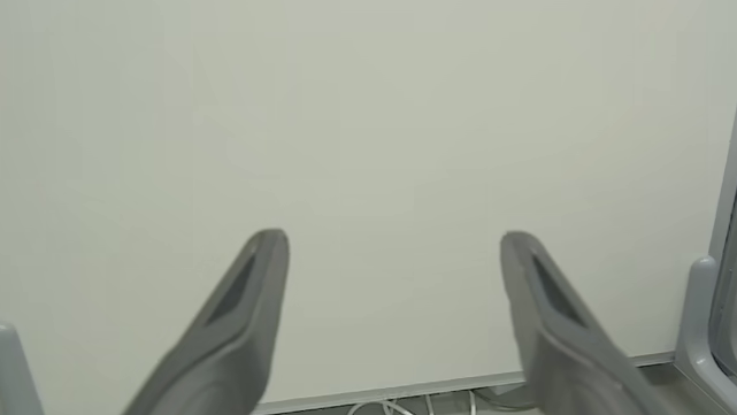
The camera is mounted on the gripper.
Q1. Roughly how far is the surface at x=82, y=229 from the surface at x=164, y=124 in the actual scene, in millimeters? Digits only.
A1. 165

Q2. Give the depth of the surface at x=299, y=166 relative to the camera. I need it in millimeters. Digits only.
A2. 684

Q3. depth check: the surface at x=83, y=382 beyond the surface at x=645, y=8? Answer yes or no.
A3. Yes

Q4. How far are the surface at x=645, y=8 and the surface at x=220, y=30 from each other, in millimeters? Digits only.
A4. 500

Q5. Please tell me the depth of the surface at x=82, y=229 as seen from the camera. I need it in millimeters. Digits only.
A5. 687

